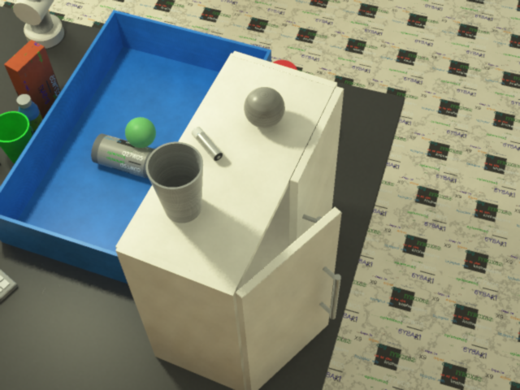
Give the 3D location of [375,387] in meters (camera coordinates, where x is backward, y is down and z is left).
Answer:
(-2.350, 0.572, -0.345)

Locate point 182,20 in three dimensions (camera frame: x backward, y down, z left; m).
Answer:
(-3.181, -0.702, 0.313)

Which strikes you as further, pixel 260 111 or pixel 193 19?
pixel 193 19

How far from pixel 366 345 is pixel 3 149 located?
125.7 centimetres

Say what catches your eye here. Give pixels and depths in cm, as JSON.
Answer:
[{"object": "ball", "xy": [140, 132], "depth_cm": 168.5}]

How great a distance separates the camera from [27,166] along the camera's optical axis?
5.539 feet

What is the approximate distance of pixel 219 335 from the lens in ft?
4.229

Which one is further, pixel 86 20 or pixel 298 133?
pixel 86 20

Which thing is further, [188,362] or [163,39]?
[163,39]

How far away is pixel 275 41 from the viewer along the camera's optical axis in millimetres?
3107

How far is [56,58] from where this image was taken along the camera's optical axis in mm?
1967

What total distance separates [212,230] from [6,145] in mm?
726

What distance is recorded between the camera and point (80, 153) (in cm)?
180.5

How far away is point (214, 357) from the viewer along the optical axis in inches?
54.87

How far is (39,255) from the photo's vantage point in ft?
5.473

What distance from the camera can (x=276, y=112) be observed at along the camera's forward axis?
1248 mm

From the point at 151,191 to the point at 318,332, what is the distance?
51.1 cm

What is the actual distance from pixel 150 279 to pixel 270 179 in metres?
0.241
